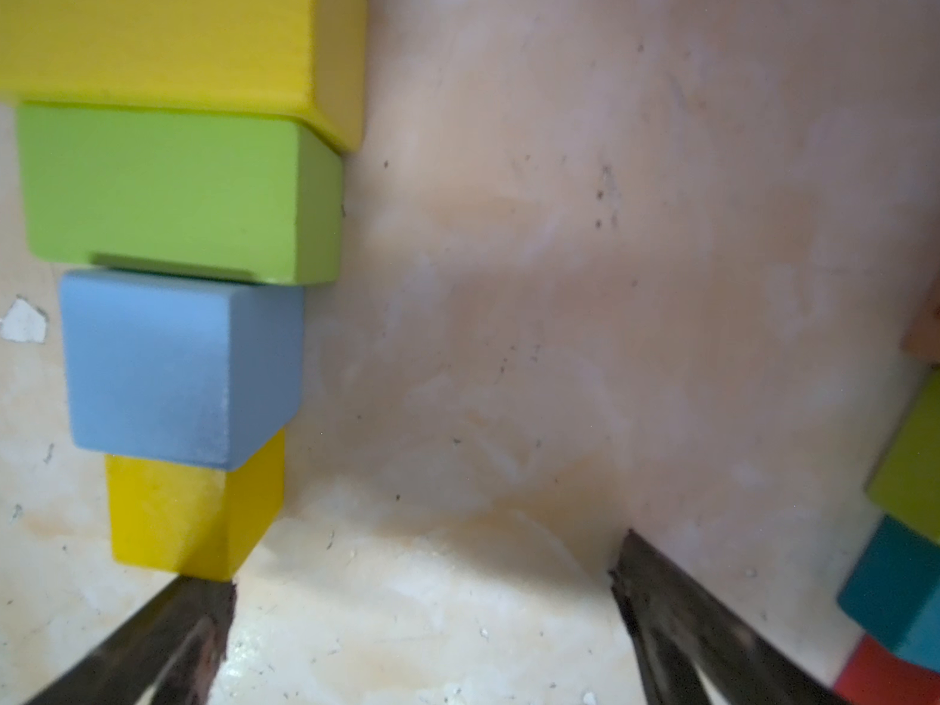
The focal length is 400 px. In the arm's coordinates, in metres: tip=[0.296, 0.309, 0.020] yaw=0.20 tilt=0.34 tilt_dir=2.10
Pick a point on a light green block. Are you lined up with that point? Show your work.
Light green block: at (151, 189)
Spot straight below the gripper: (432, 551)
Gap right in the image ≈ -0.045 m
Gap up in the image ≈ 0.076 m
Image right, in the arm's axes = (cos(yaw), sin(yaw)) = (cos(0.20), sin(0.20)) = (0.980, 0.199)
Image up, in the arm's axes = (-sin(yaw), cos(yaw)) = (-0.199, 0.980)
Move = gap right · image right + gap up · image up = -0.045 · (0.980, 0.199) + 0.076 · (-0.199, 0.980) = (-0.059, 0.066) m
Goal = tip + move = (0.296, 0.309) + (-0.059, 0.066) = (0.237, 0.375) m
Distance to move = √((-0.059)² + 0.066²) = 0.089 m
Lined up (within 0.02 m)? 0.089 ≥ 0.02, so no
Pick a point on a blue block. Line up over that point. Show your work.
Blue block: at (184, 351)
Spot straight below the gripper: (432, 551)
Gap right in the image ≈ -0.039 m
Gap up in the image ≈ 0.052 m
Image right, in the arm's axes = (cos(yaw), sin(yaw)) = (cos(0.20), sin(0.20)) = (0.980, 0.199)
Image up, in the arm's axes = (-sin(yaw), cos(yaw)) = (-0.199, 0.980)
Move = gap right · image right + gap up · image up = -0.039 · (0.980, 0.199) + 0.052 · (-0.199, 0.980) = (-0.049, 0.043) m
Goal = tip + move = (0.296, 0.309) + (-0.049, 0.043) = (0.247, 0.352) m
Distance to move = √((-0.049)² + 0.043²) = 0.065 m
Already lined up (within 0.02 m)? 0.065 ≥ 0.02, so no
